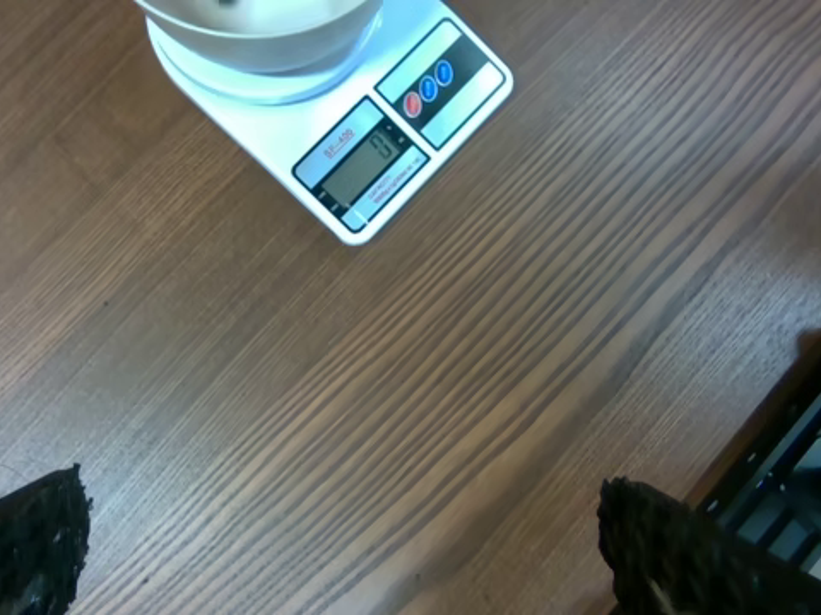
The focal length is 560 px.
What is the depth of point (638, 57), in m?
0.358
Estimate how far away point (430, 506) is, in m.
0.327
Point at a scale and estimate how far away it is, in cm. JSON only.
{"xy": [353, 125], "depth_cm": 32.8}
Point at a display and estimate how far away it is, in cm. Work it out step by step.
Position in the image: (377, 152)
Edge pixels: (333, 197), (390, 138)
Apparent span = √((390 − 333)² + (197 − 138)²) = 82 px
Real span ≈ 4.9 cm
Depth = focal length × real span / apparent span = 560 × 4.9 / 82 = 33.5 cm
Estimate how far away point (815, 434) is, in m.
0.325
